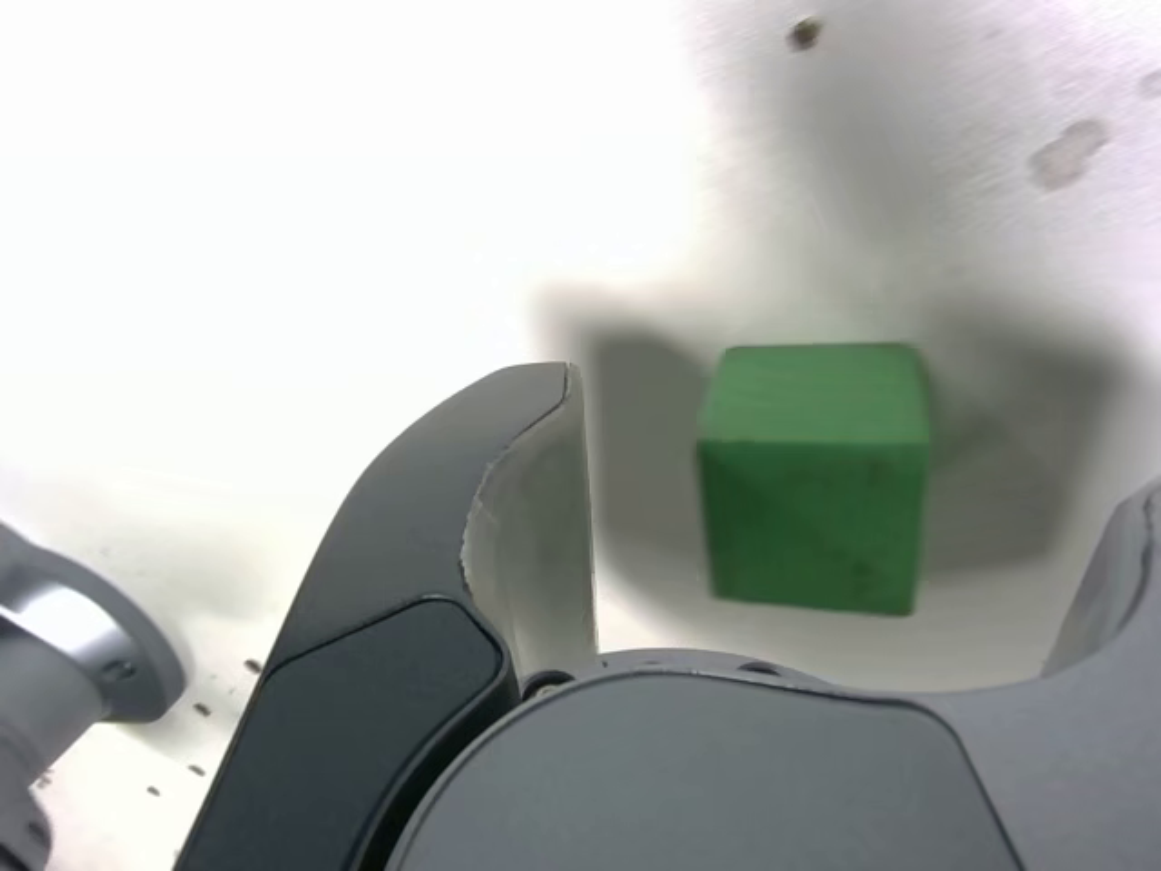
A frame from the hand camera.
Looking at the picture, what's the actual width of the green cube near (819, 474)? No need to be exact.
I'd say 4 centimetres.
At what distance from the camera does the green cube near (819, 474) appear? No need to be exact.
Approximately 13 centimetres.
